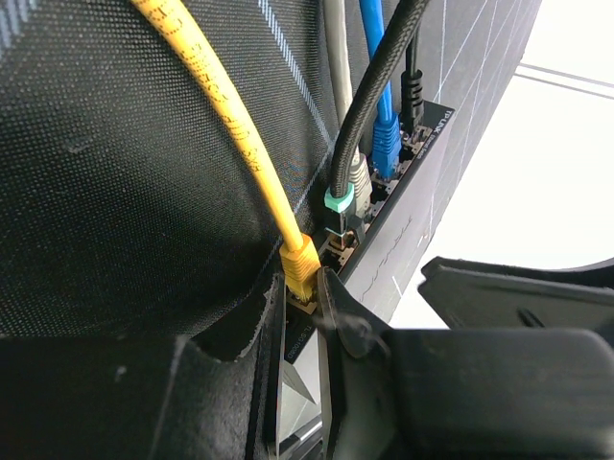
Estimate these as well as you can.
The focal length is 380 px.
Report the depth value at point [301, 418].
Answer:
Point [301, 418] sits about 34.2 cm away.
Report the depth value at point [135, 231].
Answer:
Point [135, 231] sits about 8.1 cm away.
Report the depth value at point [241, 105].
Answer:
Point [241, 105] sits about 8.3 cm away.
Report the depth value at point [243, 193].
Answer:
Point [243, 193] sits about 11.0 cm away.
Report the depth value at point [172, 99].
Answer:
Point [172, 99] sits about 7.5 cm away.
